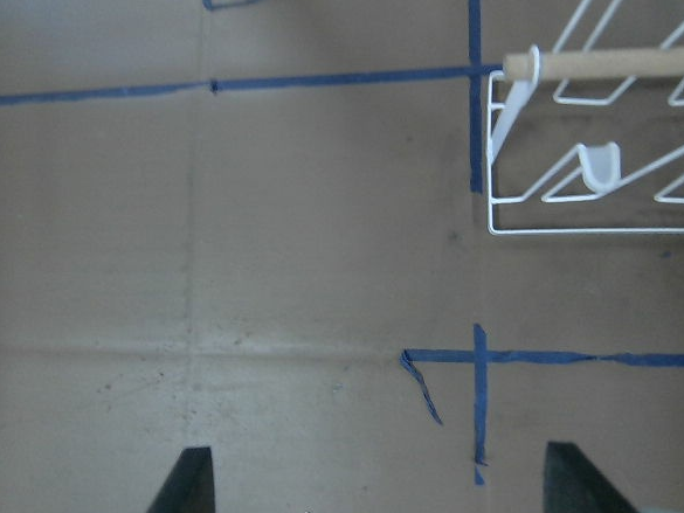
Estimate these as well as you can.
**Question:** Report the depth value at the point at <441, 288>. No need to be exact.
**Answer:** 0.45 m

**Question:** What is the distance between the camera and the point at <557, 478>? No need to be exact.
**Answer:** 0.14 m

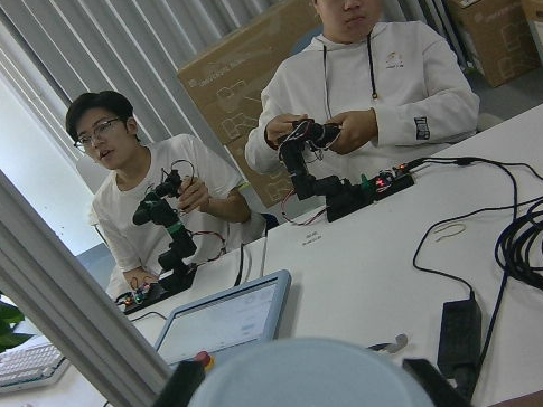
**Question:** Report the depth value at the point at <526, 377>. No need to be exact.
**Answer:** 0.61 m

**Question:** What is the distance between the camera and the point at <286, 160>? No need to be exact.
**Answer:** 1.17 m

